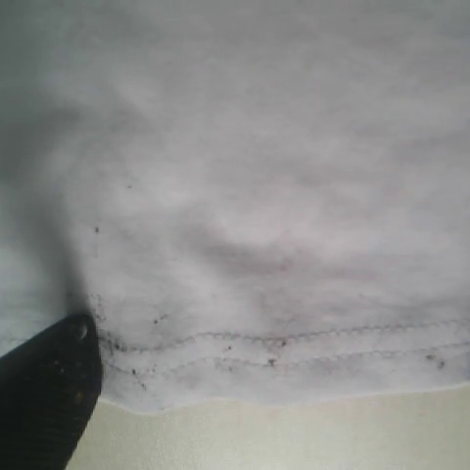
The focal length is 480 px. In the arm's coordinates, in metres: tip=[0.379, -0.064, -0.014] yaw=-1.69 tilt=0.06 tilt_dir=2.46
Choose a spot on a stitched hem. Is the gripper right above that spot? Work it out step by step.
Stitched hem: at (290, 357)
Spot straight below the gripper: (294, 345)
Offset right in the picture ≈ -0.002 m
Offset up in the picture ≈ -0.004 m
Picture right, in the arm's axes = (cos(yaw), sin(yaw)) = (cos(-1.69), sin(-1.69)) = (-0.119, -0.993)
Picture up, in the arm's axes = (-sin(yaw), cos(yaw)) = (0.993, -0.119)
Move = offset right × picture right + offset up × picture up = -0.002 × (-0.119, -0.993) + (-0.004) × (0.993, -0.119) = (-0.004, 0.002) m
Target = tip + move = (0.379, -0.064) + (-0.004, 0.002) = (0.375, -0.062) m
Length of the move = √((-0.004)² + 0.002²) = 0.004 m
Lined up (within 0.02 m)? 0.004 < 0.02, so yes
